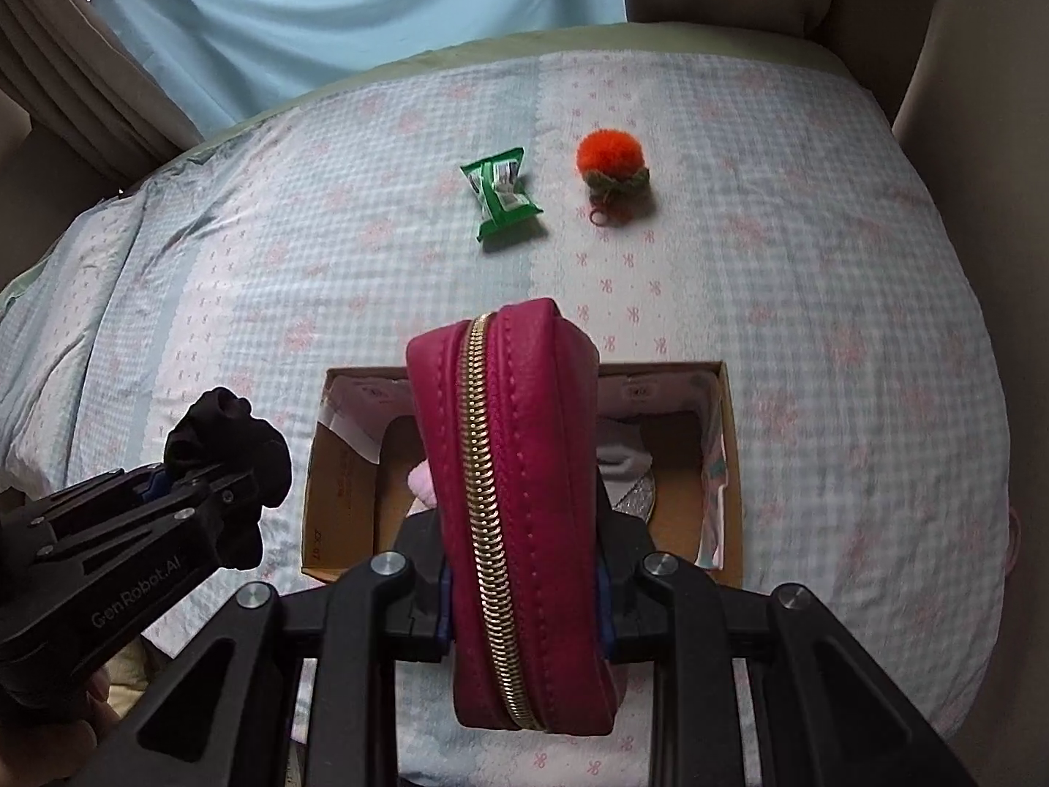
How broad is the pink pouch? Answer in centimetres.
3.1 cm
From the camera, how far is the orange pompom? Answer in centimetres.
41.8 cm
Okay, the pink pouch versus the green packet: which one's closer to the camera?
the pink pouch
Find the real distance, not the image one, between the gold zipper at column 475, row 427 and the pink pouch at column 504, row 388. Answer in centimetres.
0.9 cm
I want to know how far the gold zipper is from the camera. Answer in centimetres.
8.5 cm
